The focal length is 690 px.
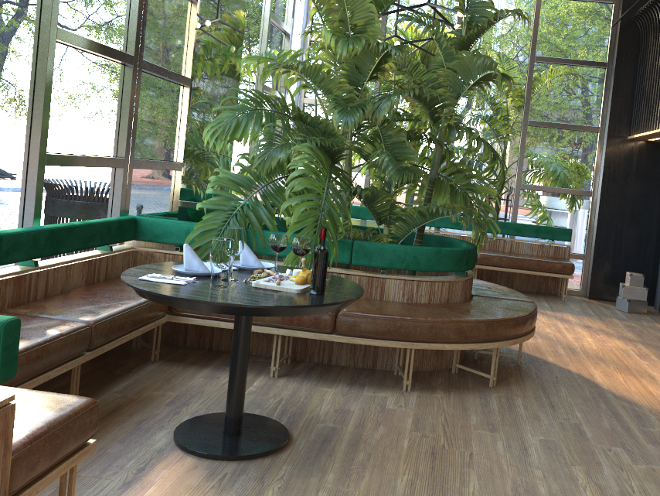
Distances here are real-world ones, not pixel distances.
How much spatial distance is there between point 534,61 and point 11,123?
253 inches

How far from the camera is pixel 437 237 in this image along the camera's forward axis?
5.54 metres

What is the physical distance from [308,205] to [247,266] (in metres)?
0.77

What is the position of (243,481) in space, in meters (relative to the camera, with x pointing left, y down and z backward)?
(0.35, 0.95, -2.95)

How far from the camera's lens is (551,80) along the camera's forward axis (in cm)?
834

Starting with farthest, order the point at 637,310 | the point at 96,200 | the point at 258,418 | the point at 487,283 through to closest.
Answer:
the point at 637,310, the point at 487,283, the point at 96,200, the point at 258,418

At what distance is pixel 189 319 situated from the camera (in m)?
4.32

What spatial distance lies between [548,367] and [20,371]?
3.54 metres

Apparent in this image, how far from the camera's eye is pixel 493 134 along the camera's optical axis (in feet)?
28.0

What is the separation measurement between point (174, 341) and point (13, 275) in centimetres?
123

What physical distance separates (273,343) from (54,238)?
1367 mm

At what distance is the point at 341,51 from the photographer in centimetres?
498

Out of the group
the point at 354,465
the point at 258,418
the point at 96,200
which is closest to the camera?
the point at 354,465

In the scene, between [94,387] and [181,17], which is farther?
[181,17]

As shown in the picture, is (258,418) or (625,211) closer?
(258,418)

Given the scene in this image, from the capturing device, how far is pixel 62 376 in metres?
4.09

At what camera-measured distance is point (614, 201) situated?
8129 mm

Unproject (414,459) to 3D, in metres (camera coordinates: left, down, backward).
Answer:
(-0.40, 0.99, -3.27)

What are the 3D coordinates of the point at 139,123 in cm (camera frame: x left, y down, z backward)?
(131, -87, -489)

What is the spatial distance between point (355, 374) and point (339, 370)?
12cm

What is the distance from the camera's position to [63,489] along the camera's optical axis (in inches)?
94.6

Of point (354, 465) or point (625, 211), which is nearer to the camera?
point (354, 465)

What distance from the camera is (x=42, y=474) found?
7.28 feet
